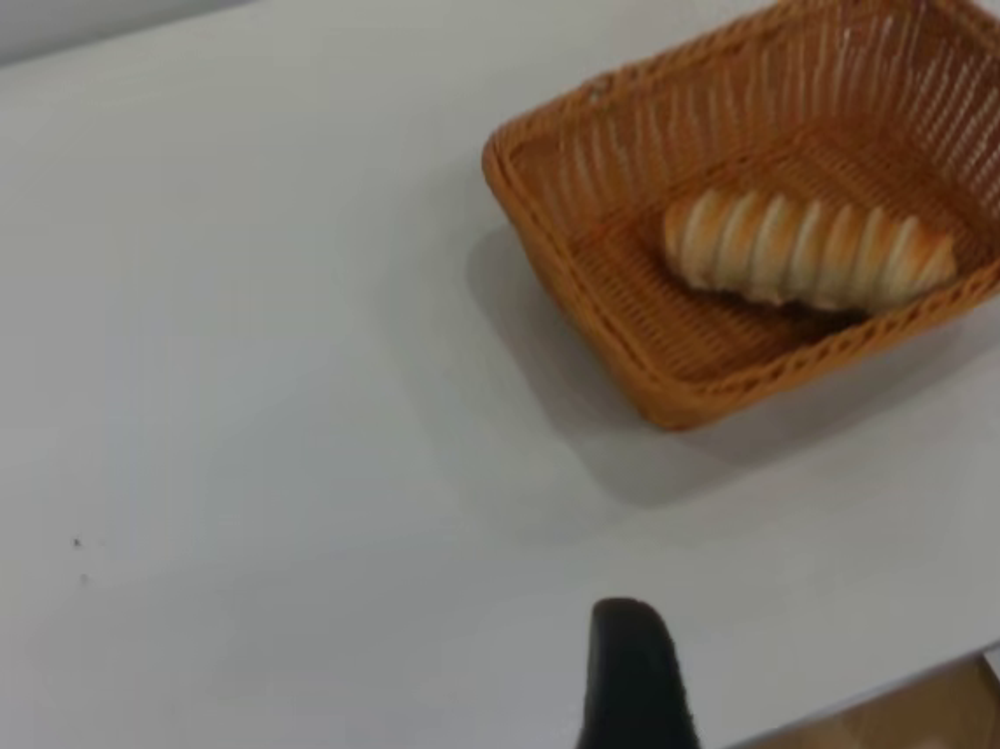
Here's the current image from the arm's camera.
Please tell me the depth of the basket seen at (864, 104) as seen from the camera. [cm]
The depth is 65.5cm.
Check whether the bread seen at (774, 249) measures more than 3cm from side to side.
Yes.
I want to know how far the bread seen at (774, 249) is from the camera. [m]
Maybe 0.547m.
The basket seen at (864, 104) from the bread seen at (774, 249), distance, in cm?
approx 17.4cm
